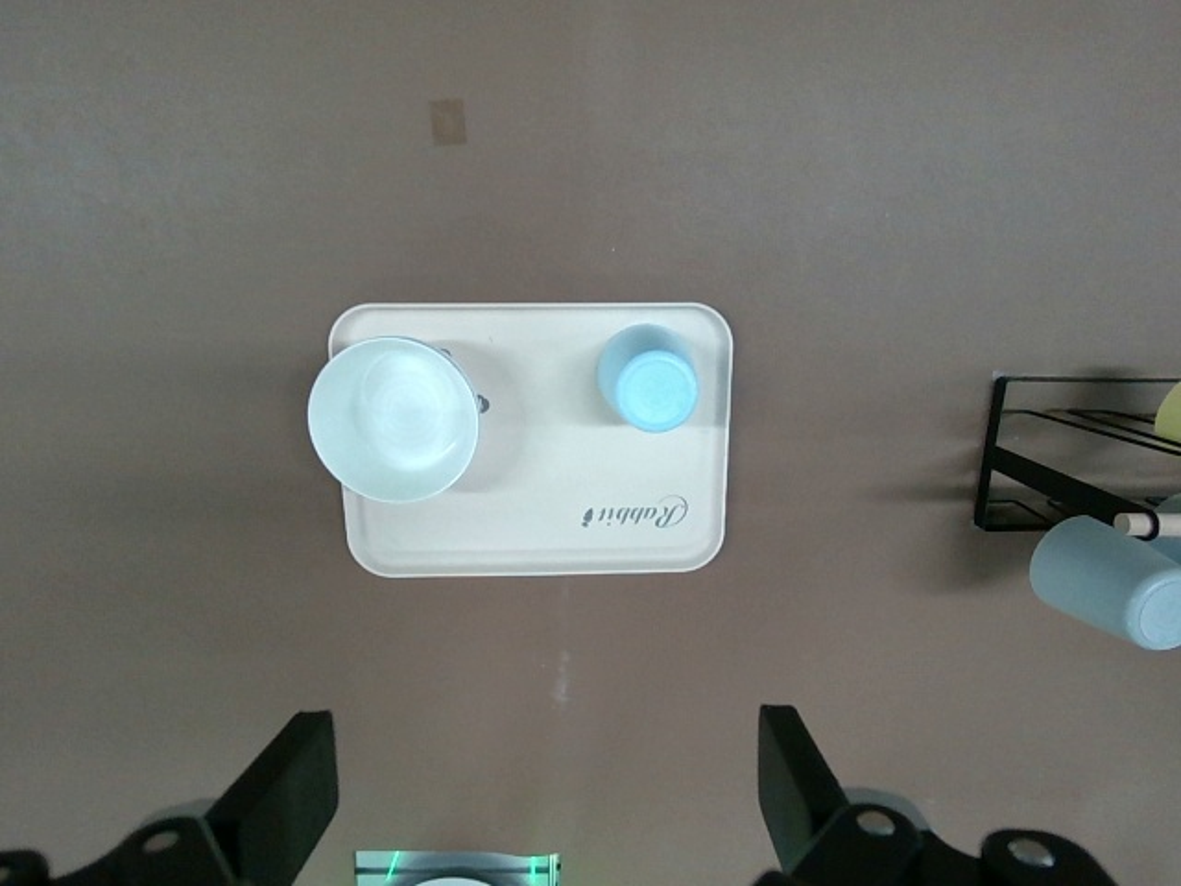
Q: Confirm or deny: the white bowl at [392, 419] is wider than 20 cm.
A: no
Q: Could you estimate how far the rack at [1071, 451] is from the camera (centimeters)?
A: 59.1 cm
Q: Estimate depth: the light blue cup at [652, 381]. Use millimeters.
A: 471 mm
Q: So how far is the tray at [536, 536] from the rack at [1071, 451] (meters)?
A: 0.451 m
